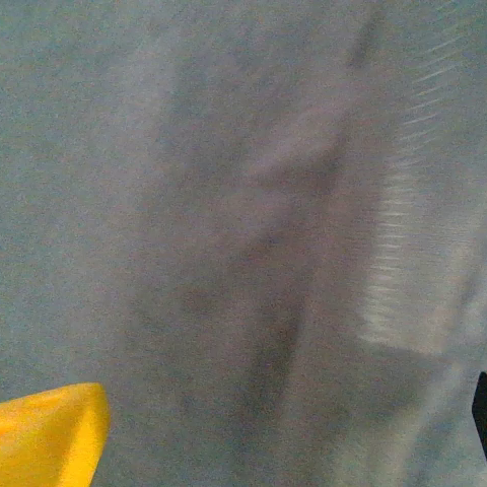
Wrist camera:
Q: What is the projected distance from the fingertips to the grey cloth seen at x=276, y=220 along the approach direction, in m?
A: 0.067
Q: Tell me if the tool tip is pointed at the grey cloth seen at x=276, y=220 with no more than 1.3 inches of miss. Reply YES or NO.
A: YES
